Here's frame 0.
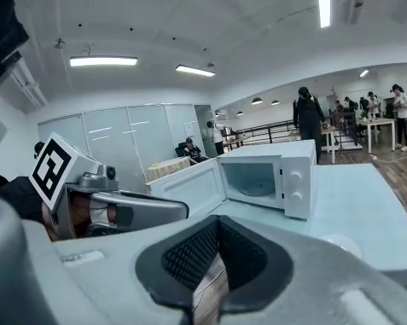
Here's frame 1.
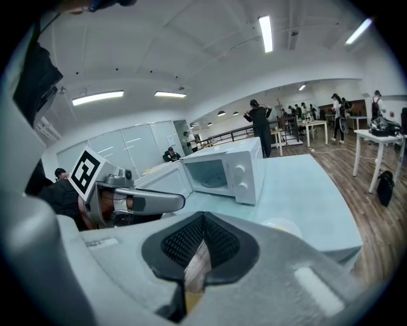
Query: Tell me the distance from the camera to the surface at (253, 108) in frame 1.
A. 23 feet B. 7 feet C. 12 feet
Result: B
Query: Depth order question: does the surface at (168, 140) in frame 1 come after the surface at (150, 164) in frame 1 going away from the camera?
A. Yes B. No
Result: A
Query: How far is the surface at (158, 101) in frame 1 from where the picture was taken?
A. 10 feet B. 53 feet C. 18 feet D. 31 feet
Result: A
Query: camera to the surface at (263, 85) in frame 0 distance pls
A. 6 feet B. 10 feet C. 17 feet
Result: B
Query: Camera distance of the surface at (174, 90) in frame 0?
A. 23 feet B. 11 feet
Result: B
